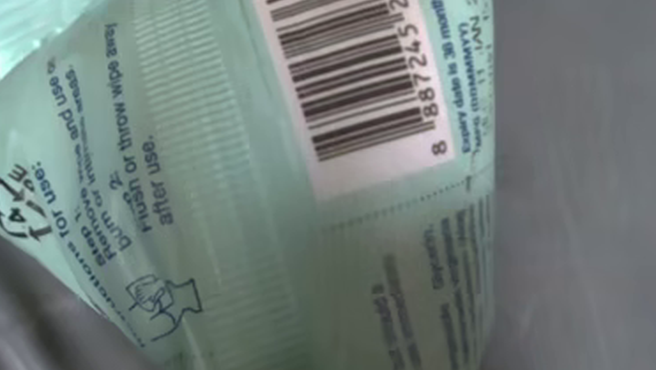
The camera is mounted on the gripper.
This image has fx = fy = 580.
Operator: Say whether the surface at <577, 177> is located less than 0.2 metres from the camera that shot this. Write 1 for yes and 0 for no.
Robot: 1
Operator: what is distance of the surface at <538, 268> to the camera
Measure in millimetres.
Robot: Roughly 139 millimetres.
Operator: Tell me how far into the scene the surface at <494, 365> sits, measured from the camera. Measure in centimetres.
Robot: Roughly 14.3 centimetres.
